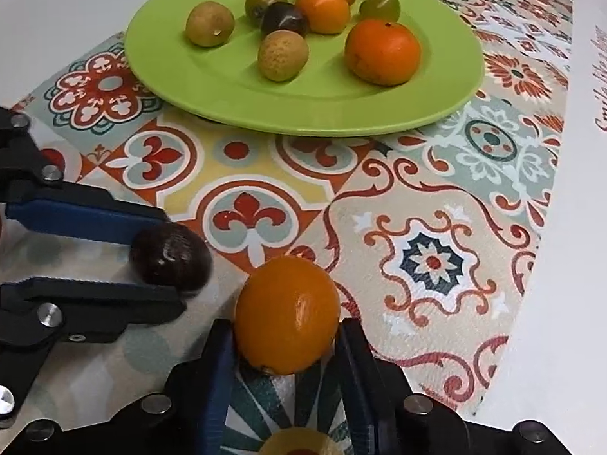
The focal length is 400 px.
(1) How wide must the gripper open to fit around the smooth orange?
Solution: 32 millimeters
(2) Depth check: which is nearer the camera, the green plate or the smooth orange?
Solution: the smooth orange
